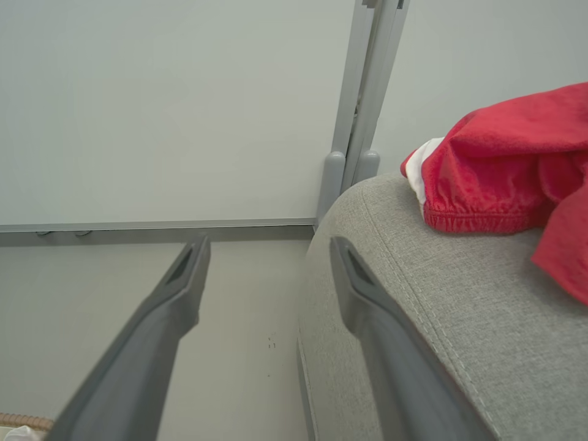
The front-to-back separation from the spot at pixel 576,367 back to the spot at pixel 132,283 is 42 centimetres.
The camera sees the spot at pixel 557,403 at a depth of 15 centimetres.
Of the spot at pixel 293,419 and the seat seen at 449,343, the one with the larger depth is the spot at pixel 293,419.
Relative to the camera, the grey post seen at 356,92 sits at a depth of 53 centimetres.
The distance between the lens and the spot at pixel 254,228 is 74 centimetres.
From the viewpoint of this photo, the spot at pixel 18,327 is 48 centimetres away.
The distance between the lens and the spot at pixel 494,373 is 16 centimetres.
A string stretched from the spot at pixel 494,373 to the spot at pixel 132,283 would measure 60 centimetres.
